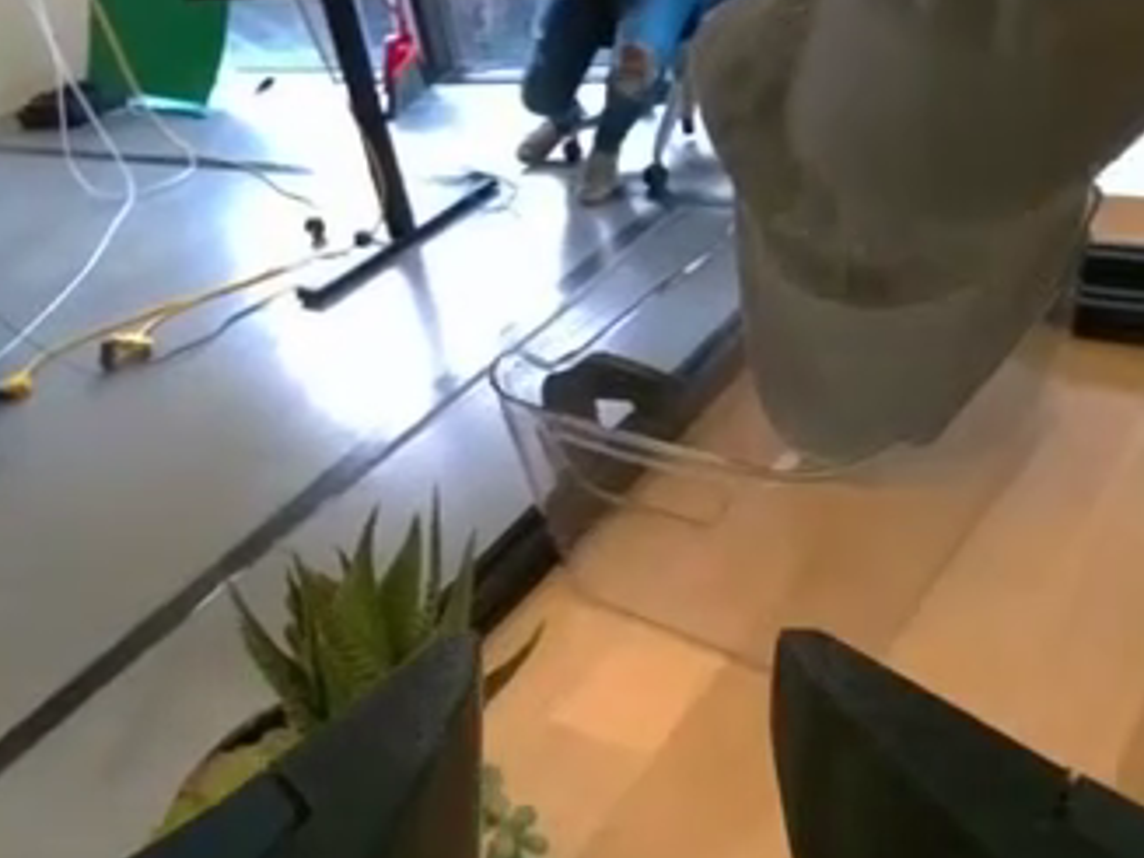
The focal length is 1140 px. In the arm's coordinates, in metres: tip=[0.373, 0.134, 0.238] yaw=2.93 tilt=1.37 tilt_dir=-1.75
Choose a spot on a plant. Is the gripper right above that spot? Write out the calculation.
Plant: at (372, 611)
Going straight down, the gripper lands: below the image
Gap right in the image ≈ -0.073 m
Gap up in the image ≈ 0.187 m
Image right, in the arm's axes = (cos(yaw), sin(yaw)) = (cos(2.93), sin(2.93)) = (-0.978, 0.210)
Image up, in the arm's axes = (-sin(yaw), cos(yaw)) = (-0.210, -0.978)
Move = gap right × image right + gap up × image up = -0.073 × (-0.978, 0.210) + 0.187 × (-0.210, -0.978) = (0.032, -0.198) m
New position = tip + move = (0.373, 0.134) + (0.032, -0.198) = (0.405, -0.064) m
Length of the move = √(0.032² + (-0.198)²) = 0.201 m
Lined up (within 0.02 m)? 0.201 ≥ 0.02, so no
